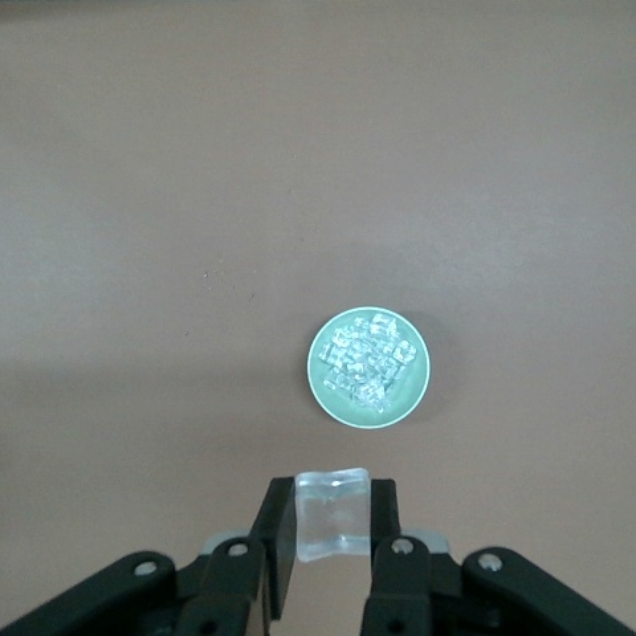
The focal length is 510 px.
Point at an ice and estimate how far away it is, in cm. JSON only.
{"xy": [331, 500], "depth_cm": 14.9}
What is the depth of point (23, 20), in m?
0.613
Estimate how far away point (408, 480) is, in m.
0.622
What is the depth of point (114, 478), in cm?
63.5
